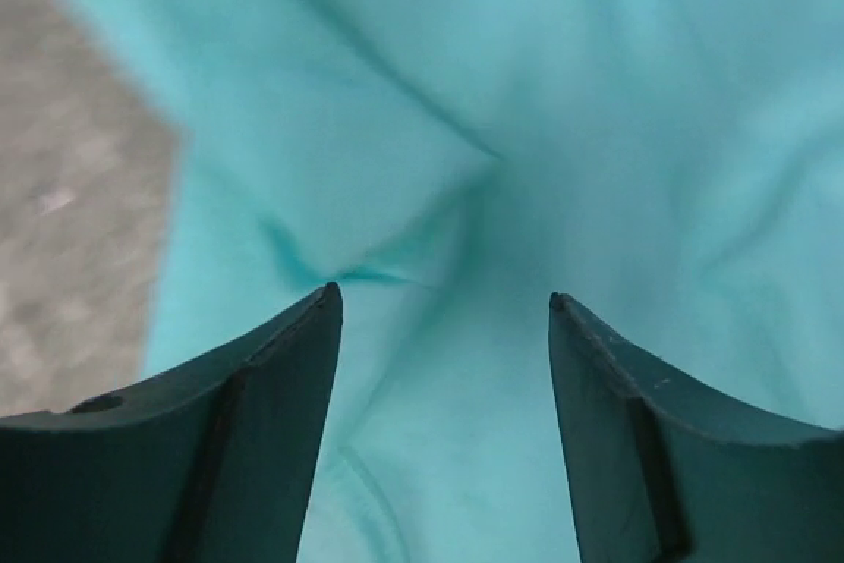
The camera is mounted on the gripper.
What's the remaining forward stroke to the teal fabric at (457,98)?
Moving straight along its axis, the tool tip reaches the level of the teal fabric at (457,98) after 10.3 cm.
